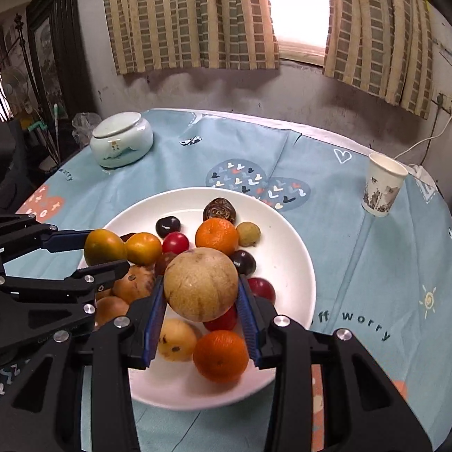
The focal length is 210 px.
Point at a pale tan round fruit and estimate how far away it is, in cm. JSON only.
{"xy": [200, 285], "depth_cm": 9.9}
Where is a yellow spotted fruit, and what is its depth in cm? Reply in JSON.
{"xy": [177, 338], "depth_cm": 15.3}
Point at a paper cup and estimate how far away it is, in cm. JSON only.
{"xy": [382, 186], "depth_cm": 22.4}
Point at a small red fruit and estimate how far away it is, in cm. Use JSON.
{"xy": [176, 242], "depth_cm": 22.9}
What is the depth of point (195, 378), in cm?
15.6
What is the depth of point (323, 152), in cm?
36.4
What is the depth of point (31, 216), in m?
0.142
